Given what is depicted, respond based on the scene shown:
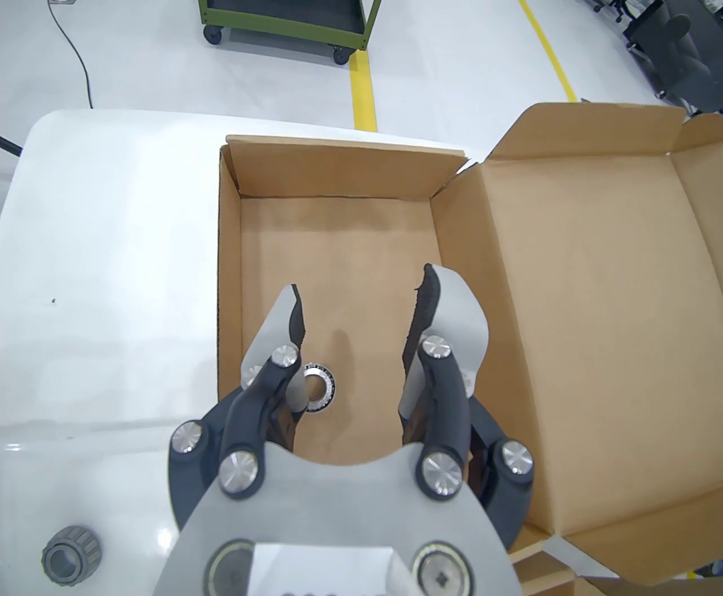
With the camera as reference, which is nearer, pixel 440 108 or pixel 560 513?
pixel 560 513

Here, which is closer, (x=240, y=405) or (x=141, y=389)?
(x=240, y=405)

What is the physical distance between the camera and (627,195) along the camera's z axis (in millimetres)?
224

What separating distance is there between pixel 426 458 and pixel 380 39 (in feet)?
5.407

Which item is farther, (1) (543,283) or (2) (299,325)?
(1) (543,283)

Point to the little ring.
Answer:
(330, 390)

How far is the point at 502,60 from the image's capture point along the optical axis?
1.351m

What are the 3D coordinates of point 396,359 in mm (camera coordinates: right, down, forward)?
(39, 65, 241)

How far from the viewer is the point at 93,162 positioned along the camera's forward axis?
0.778 feet

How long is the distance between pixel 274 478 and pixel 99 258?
10.43 inches

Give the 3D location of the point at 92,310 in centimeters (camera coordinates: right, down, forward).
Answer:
(-21.0, 1.9, 21.0)

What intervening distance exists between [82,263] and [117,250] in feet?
0.095

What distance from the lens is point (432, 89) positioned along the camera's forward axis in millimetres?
1176

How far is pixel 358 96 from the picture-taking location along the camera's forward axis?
1082 millimetres

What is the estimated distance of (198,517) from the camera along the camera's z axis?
50mm

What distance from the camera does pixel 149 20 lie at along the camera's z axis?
97.3 cm

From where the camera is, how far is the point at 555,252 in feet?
0.704

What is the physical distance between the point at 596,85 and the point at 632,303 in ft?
7.355
